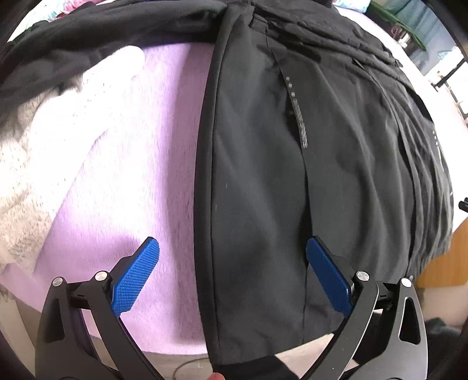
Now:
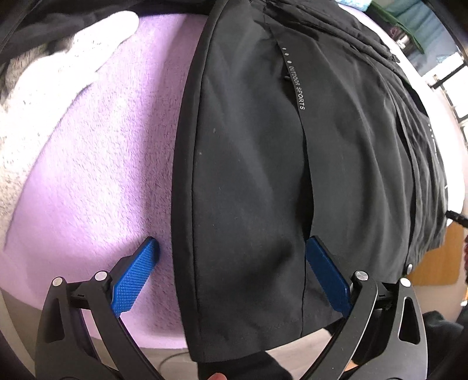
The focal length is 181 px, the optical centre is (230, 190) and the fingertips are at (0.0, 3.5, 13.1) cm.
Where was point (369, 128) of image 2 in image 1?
[369, 153]
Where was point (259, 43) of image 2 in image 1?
[263, 73]
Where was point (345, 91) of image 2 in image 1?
[347, 121]
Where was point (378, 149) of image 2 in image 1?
[377, 173]
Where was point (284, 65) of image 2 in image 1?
[287, 98]
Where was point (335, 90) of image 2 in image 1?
[337, 121]
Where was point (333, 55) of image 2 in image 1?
[336, 78]
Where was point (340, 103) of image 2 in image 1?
[341, 135]
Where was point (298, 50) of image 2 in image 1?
[301, 79]
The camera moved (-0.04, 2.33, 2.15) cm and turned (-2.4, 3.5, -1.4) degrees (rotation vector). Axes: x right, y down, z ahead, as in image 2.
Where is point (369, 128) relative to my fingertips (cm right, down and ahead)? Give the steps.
Match in image 1: (369, 153)
Lens distortion: too large to triangulate
Estimated depth ≈ 14.2 cm
Right of the camera ≈ 14.8 cm
Down from the camera ≈ -6.6 cm
From the fingertips = (right, down, depth) - fingertips = (14.8, -6.6, 14.2) - (0.0, 3.5, 13.1) = (14.8, -10.1, 1.1) cm
Between the fingers? no
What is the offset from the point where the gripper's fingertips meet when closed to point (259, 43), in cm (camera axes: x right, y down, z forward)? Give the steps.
Match in image 1: (263, 73)
Lens distortion: too large to triangulate
Estimated depth ≈ 13.6 cm
Right of the camera ≈ 2.9 cm
Down from the camera ≈ -14.8 cm
From the fingertips = (right, down, depth) - fingertips = (2.9, -14.8, 13.6) - (0.0, 3.5, 13.1) = (2.9, -18.3, 0.5) cm
Between the fingers? no
